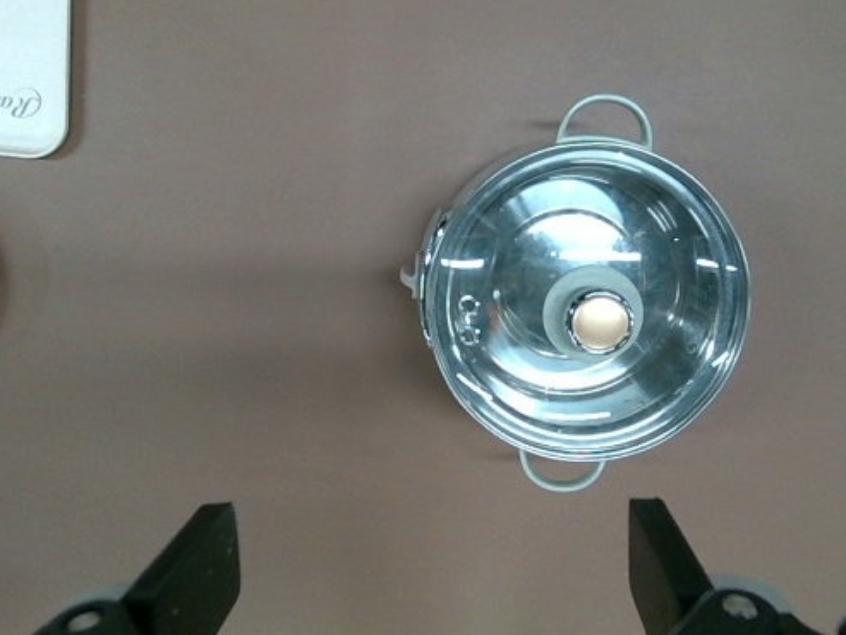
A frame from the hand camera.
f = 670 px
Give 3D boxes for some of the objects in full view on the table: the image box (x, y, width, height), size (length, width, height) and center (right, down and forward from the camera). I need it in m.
pot with glass lid: [402, 94, 348, 397], [0.307, 0.237, 0.179], [0.139, 0.007, 0.528] m

